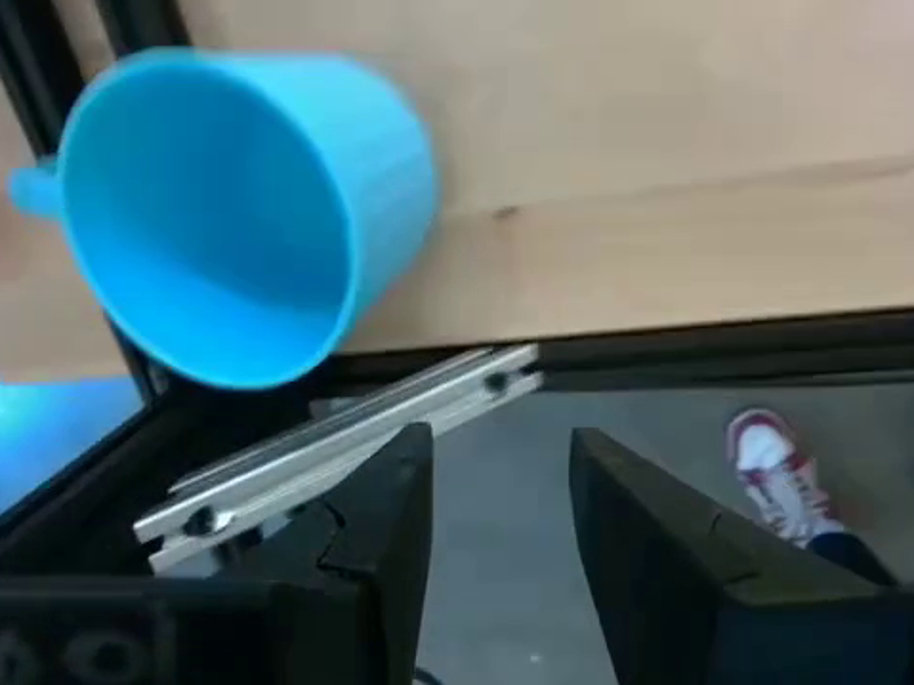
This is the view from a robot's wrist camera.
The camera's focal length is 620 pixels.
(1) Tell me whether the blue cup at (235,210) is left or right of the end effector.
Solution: Left.
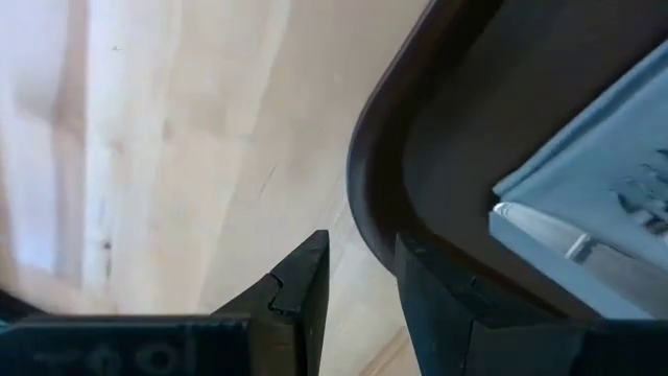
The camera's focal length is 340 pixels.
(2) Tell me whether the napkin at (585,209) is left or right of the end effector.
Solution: Right.
